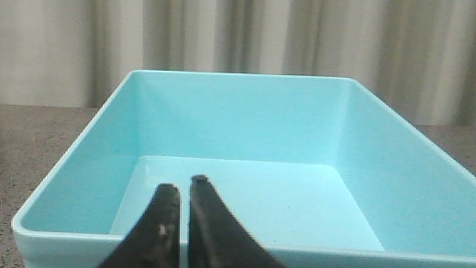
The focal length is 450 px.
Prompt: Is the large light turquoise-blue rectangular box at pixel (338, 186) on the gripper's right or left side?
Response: The answer is right.

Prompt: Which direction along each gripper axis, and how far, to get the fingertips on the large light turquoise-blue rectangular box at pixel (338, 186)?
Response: Go 156 mm right, 155 mm down and 289 mm forward.

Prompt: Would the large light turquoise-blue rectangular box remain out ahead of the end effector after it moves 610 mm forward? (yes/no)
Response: No

